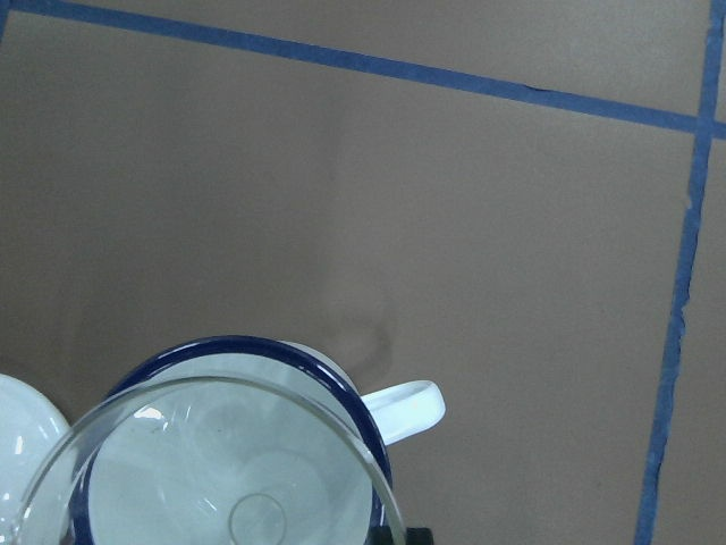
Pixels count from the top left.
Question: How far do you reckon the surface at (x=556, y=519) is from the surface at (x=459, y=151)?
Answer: 0.203 m

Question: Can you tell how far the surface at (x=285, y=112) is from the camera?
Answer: 0.291 m

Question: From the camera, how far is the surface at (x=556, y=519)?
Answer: 0.277 m

